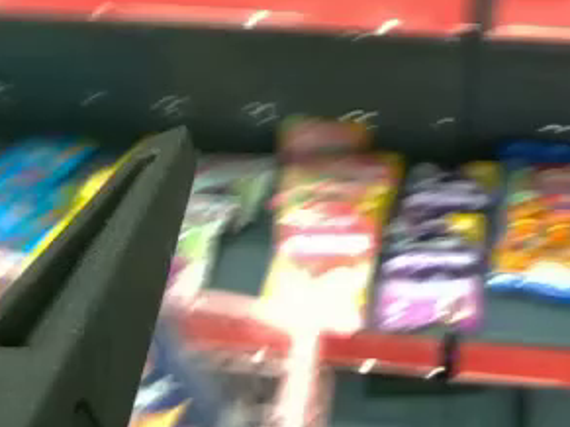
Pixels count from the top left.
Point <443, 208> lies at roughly 75.8 centimetres from the camera.
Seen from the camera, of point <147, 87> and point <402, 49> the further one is point <147, 87>.
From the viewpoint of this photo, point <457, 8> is 37.5 centimetres away.
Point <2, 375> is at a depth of 8.3 centimetres.
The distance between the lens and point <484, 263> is 70.0 centimetres.
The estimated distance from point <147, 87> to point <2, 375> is 83.0 centimetres.
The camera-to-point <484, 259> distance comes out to 70.4 centimetres.
